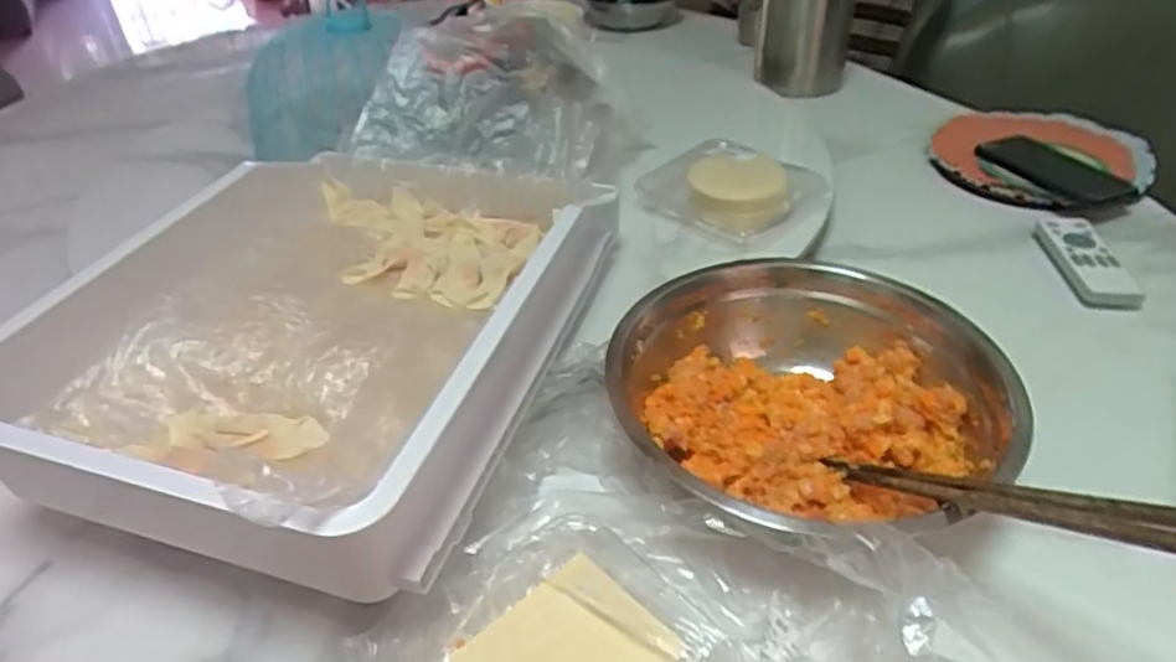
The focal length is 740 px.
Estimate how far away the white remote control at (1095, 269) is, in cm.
62.0
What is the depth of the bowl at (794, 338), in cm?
45.5
